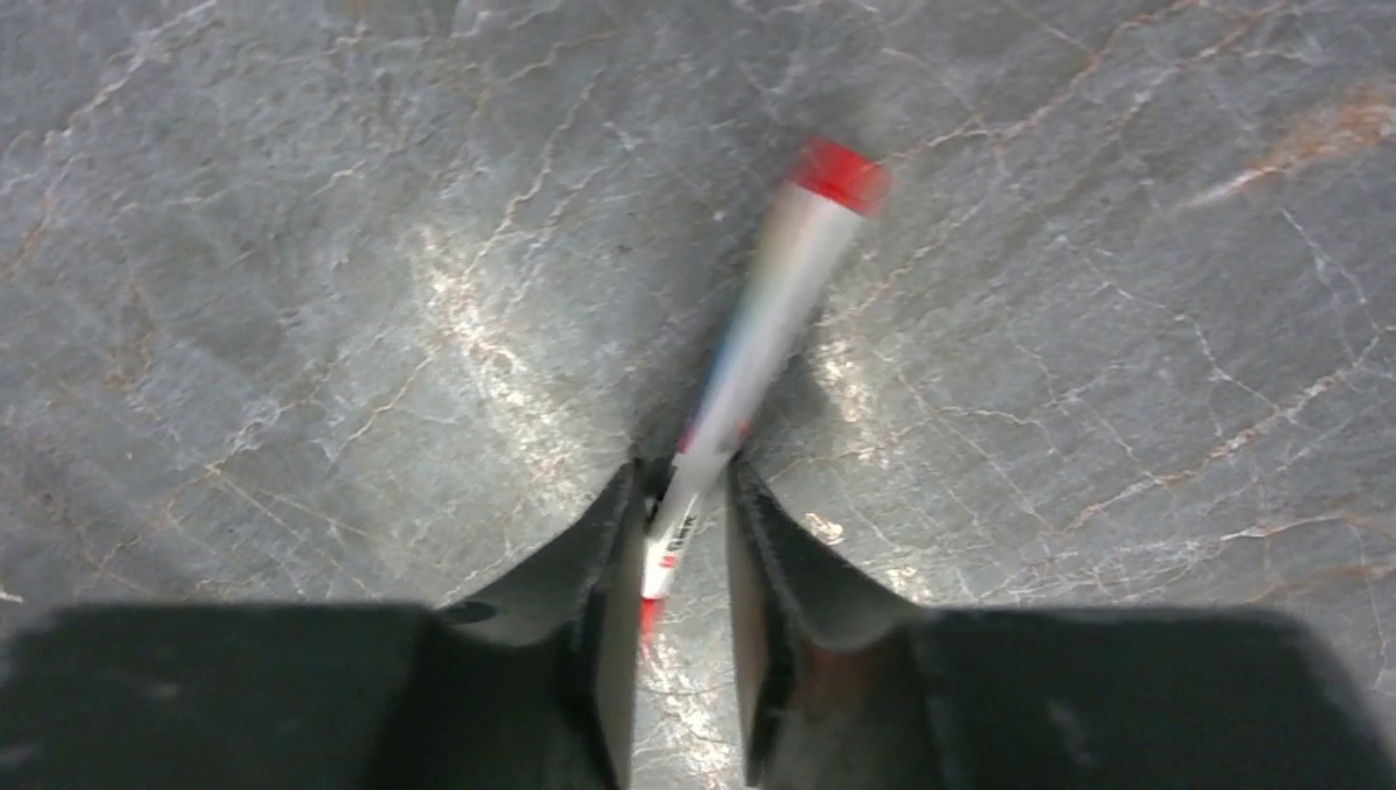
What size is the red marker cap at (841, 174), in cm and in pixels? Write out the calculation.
Real size ≈ 1.6 cm
Edge pixels: (801, 156), (884, 194)
Apparent size = √((884 - 801)² + (194 - 156)²) = 91 px
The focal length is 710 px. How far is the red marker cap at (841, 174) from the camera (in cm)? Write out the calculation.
Distance = focal length · real size / apparent size = 710 · 1.6 / 91 = 12.5 cm
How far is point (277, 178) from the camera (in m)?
0.128
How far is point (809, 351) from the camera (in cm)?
13.9
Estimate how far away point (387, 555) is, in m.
0.167
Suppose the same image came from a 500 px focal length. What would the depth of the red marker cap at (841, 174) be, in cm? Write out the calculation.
Distance = focal length · real size / apparent size = 500 · 1.6 / 91 = 8.8 cm
